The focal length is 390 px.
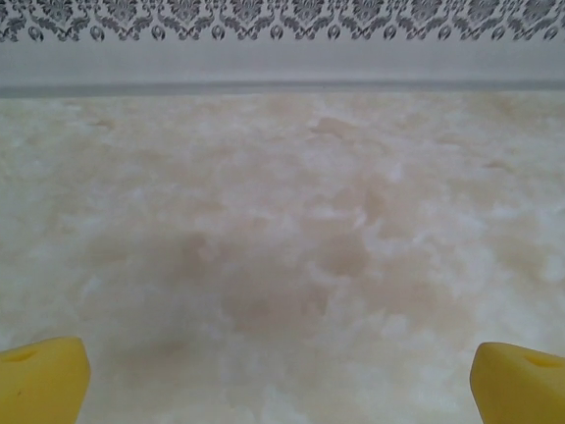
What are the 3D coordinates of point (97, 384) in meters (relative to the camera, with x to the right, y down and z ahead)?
(-0.108, 0.100, 0.220)

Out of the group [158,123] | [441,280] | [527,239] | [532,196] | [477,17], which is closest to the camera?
[441,280]

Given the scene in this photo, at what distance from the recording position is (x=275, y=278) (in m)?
0.269

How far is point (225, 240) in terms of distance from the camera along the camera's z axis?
0.286m

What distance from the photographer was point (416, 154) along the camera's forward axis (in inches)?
13.96

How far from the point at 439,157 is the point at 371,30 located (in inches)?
6.16

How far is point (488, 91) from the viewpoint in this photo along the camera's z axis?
1.392 ft

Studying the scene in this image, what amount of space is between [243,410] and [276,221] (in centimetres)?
13.6

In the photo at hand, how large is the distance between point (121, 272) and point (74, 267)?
0.034 m

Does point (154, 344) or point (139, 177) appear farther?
point (139, 177)

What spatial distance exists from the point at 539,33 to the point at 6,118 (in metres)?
0.556

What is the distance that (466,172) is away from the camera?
0.342 metres

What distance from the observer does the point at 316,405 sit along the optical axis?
218 mm

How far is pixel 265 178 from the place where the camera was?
0.328m

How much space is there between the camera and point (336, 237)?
0.293 m

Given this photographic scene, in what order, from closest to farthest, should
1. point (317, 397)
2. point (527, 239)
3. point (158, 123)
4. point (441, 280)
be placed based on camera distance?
point (317, 397) < point (441, 280) < point (527, 239) < point (158, 123)

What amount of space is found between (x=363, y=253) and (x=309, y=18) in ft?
0.823

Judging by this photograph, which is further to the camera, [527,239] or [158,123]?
[158,123]

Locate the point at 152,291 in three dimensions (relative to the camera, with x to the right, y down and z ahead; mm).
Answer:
(-88, 53, 258)

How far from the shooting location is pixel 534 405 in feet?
0.241

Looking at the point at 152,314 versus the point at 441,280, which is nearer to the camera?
the point at 152,314

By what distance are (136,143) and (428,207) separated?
0.852 feet

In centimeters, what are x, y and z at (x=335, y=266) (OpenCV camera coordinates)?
(3.8, 3.9, 27.7)
